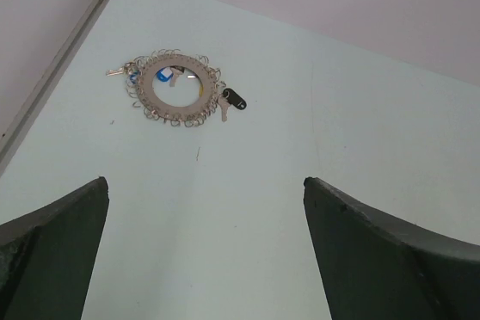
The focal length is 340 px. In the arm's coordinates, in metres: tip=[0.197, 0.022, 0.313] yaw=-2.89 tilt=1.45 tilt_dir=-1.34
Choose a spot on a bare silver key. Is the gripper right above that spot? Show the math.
Bare silver key: at (221, 100)
Going straight down, the gripper lands at: (158, 296)
Error right in the image ≈ 0.084 m
Error up in the image ≈ 0.314 m
Image right, in the arm's axes = (cos(yaw), sin(yaw)) = (cos(-2.89), sin(-2.89)) = (-0.969, -0.249)
Image up, in the arm's axes = (-sin(yaw), cos(yaw)) = (0.249, -0.969)
Move = error right · image right + error up · image up = 0.084 · (-0.969, -0.249) + 0.314 · (0.249, -0.969) = (-0.003, -0.325) m
Goal = tip + move = (0.197, 0.022) + (-0.003, -0.325) = (0.194, -0.303) m
Length of the move = √((-0.003)² + (-0.325)²) = 0.325 m
Lined up (within 0.02 m)? 0.325 ≥ 0.02, so no
